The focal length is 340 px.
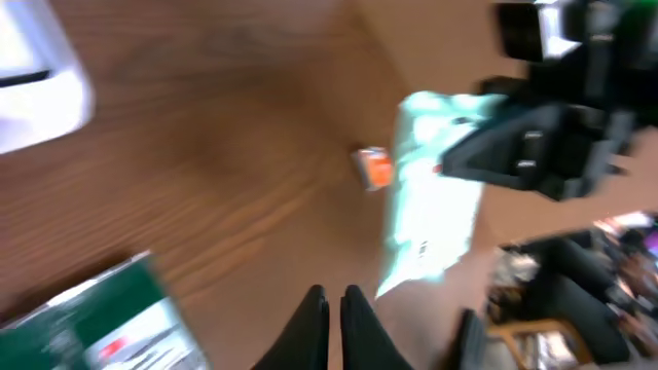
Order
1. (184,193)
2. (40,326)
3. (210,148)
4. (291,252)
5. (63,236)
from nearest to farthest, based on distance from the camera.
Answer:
1. (40,326)
2. (63,236)
3. (184,193)
4. (210,148)
5. (291,252)

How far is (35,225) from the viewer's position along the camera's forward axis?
0.896 feet

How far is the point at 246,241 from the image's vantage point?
40.3 centimetres

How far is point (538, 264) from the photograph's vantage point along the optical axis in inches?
70.60

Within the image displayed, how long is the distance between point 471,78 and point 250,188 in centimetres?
64.9

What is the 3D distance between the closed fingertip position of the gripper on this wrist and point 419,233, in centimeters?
14.2

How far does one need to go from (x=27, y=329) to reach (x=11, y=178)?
12.6 centimetres

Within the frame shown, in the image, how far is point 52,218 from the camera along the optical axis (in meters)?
0.283

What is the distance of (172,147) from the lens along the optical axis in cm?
38.1

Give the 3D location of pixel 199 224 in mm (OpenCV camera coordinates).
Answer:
(-146, 44, 371)

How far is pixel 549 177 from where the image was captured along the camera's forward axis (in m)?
0.226

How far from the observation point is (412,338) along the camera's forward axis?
0.550 m

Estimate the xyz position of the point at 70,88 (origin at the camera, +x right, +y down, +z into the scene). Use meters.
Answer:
(-0.217, -0.080, 0.274)

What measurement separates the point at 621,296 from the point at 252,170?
6.385ft

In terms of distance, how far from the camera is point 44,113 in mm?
268

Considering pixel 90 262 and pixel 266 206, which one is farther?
pixel 266 206

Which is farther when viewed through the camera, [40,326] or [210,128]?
[210,128]

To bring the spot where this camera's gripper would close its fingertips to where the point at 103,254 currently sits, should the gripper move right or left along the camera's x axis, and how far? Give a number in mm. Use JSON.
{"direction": "left", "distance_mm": 205}

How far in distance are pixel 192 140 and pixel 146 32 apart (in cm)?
15.0

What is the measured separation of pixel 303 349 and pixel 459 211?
202mm

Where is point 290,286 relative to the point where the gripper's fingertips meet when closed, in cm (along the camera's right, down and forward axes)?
(-5.1, 9.4, 32.8)

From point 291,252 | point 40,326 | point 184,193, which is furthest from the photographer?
point 291,252

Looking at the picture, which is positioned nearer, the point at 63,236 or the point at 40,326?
the point at 40,326

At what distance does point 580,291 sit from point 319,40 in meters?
1.710

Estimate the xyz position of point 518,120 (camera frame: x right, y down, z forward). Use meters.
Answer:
(0.117, -0.040, 0.207)

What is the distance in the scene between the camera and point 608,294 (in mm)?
1604

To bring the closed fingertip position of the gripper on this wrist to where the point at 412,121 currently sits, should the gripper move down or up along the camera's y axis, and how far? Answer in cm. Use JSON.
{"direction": "up", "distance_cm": 7.2}
